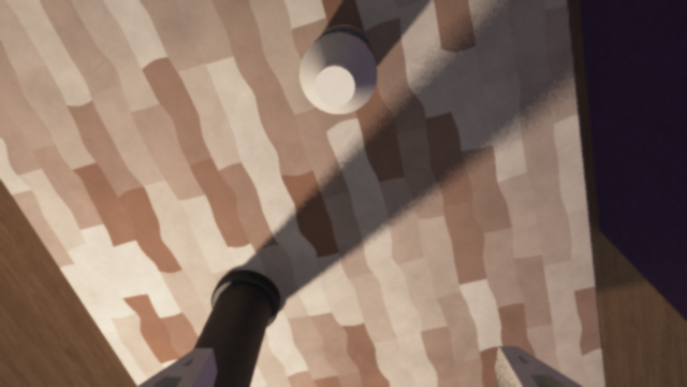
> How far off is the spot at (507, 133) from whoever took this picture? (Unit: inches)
It's roughly 19.7 inches from the lens.
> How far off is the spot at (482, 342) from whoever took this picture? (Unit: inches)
It's roughly 24.6 inches from the lens.
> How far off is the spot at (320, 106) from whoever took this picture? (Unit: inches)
It's roughly 15.2 inches from the lens.
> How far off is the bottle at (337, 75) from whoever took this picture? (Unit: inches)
It's roughly 13.1 inches from the lens.
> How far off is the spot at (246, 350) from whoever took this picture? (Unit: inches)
It's roughly 19.2 inches from the lens.
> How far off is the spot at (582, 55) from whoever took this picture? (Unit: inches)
It's roughly 43.8 inches from the lens.
